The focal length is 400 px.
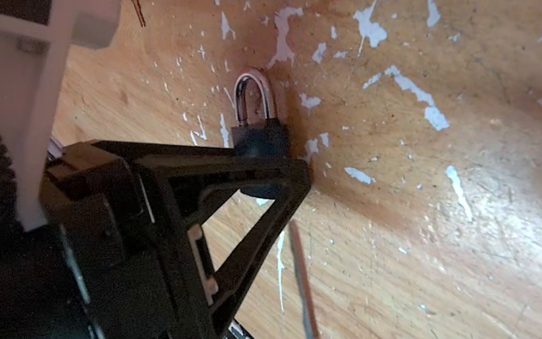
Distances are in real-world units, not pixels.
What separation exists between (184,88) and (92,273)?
0.594ft

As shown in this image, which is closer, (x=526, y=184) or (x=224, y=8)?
(x=526, y=184)

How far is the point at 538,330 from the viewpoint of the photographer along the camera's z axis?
12.3 centimetres

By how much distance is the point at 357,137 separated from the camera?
168 mm

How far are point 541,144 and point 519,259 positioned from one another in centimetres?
3.7

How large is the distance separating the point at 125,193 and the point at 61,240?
27mm

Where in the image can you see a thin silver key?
[306,293]

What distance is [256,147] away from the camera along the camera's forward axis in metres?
0.21

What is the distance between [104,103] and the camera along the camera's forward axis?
16.96 inches

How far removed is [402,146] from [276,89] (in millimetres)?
79

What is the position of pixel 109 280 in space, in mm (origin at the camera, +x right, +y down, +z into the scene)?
(-46, 30, 128)

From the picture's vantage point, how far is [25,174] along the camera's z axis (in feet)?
0.45

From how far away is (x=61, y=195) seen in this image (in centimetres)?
14.4

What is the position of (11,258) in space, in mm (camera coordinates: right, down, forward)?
(-79, 25, 140)

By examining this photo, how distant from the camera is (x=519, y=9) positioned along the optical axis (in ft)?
0.35

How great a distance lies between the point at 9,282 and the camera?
0.14 m

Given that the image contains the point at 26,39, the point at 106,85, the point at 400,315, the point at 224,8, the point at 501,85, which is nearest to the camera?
the point at 501,85

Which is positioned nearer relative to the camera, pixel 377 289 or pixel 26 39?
pixel 26 39
